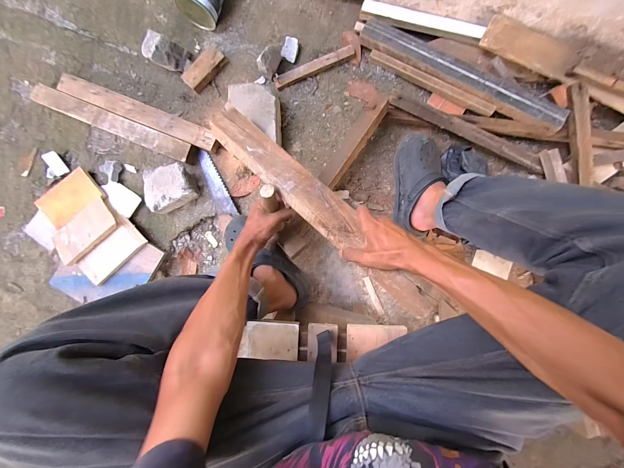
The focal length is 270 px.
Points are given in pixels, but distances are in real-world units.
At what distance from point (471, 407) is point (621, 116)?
2.895 feet

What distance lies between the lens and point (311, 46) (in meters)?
0.790

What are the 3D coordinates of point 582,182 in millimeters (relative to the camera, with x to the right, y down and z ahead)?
(666, -126, 663)

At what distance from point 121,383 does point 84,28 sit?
109.1 cm

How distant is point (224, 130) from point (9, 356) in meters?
0.411

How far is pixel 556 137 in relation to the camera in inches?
27.34

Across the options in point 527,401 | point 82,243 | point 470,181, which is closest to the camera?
point 527,401

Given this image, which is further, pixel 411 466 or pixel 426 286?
pixel 426 286

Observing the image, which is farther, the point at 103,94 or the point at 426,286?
the point at 103,94

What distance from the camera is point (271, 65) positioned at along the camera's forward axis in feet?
2.412

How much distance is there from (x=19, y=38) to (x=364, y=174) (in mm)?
1171

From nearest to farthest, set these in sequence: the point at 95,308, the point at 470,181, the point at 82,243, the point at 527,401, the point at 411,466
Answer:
the point at 411,466 < the point at 527,401 < the point at 95,308 < the point at 470,181 < the point at 82,243

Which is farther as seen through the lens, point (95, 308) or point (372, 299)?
point (372, 299)

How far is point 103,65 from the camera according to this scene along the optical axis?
2.740 feet

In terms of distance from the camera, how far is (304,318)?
0.655m

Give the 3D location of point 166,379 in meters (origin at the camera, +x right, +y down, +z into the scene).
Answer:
(-0.171, 0.171, 0.317)

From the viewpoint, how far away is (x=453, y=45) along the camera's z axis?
0.724 m

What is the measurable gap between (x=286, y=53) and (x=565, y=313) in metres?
0.858

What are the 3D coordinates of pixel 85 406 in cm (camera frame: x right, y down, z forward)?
(-23.0, 17.5, 27.3)

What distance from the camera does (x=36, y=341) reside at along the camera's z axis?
0.288 meters

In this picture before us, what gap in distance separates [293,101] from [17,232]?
36.97 inches

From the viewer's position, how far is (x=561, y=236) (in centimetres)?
35.9

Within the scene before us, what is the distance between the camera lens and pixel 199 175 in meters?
0.815
